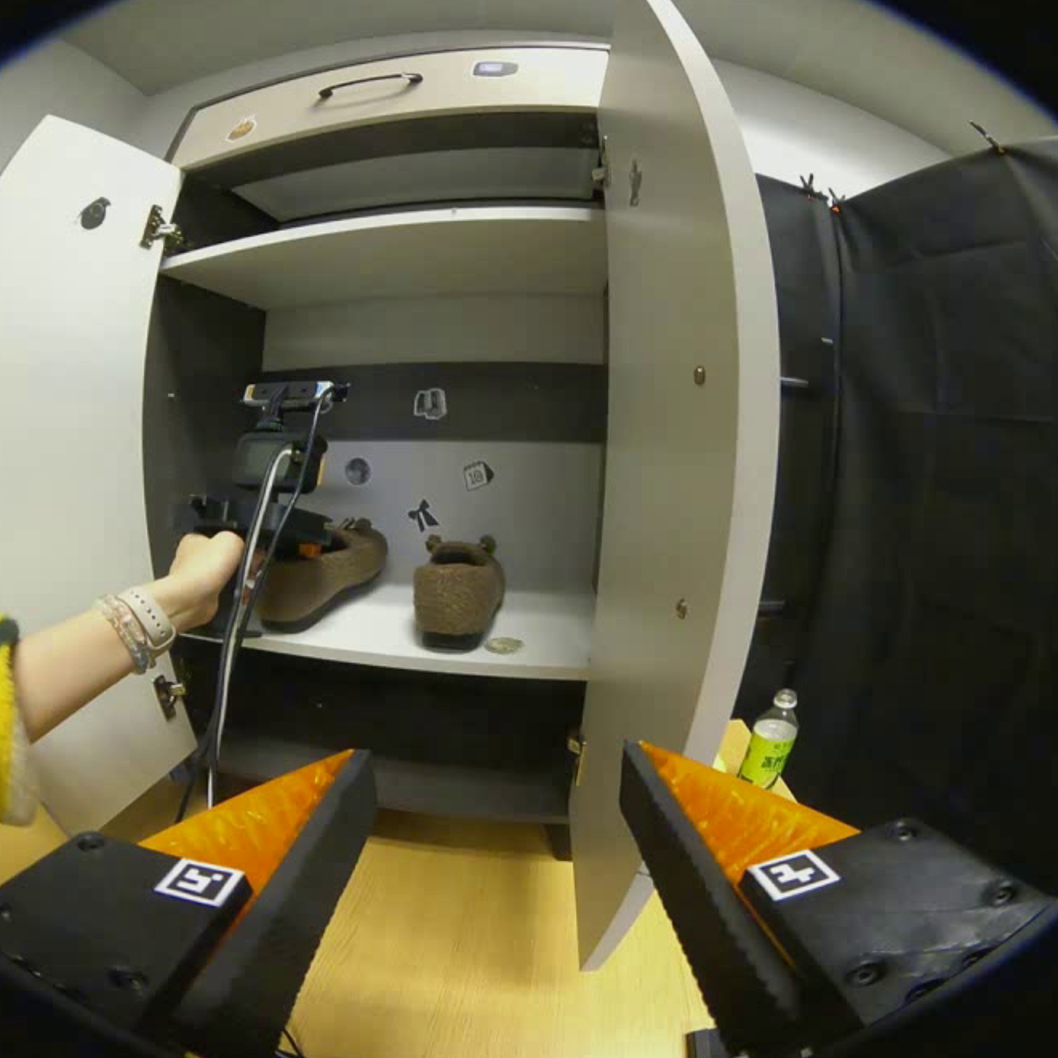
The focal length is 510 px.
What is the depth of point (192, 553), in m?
0.320
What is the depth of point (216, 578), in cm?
31.5
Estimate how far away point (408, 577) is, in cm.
68.6
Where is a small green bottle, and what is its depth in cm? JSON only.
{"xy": [777, 727], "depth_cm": 56.3}
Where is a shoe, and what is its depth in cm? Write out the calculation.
Position in the image: (456, 599)
Edges: (413, 591), (502, 593)
Span in pixels = √((502 − 413)² + (593 − 591)²) = 89 px
Real span ≈ 8.5 cm
Distance = focal length × real span / span in pixels = 510 × 8.5 / 89 = 48.7 cm
